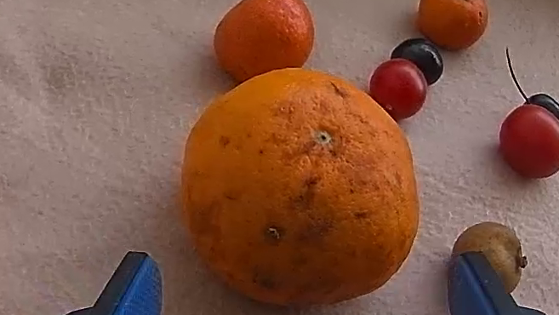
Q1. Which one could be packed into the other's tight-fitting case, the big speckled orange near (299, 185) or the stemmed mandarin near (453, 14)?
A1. the stemmed mandarin

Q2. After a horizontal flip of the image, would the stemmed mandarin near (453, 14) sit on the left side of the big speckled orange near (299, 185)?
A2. yes

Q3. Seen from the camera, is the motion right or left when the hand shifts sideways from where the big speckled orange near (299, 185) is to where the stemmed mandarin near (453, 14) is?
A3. right

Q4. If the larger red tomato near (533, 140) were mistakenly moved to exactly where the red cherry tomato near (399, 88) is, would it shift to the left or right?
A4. left

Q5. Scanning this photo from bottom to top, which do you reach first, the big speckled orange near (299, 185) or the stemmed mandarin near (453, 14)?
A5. the big speckled orange

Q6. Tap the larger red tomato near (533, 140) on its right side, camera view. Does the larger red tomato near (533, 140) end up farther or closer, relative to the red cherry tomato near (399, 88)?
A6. closer

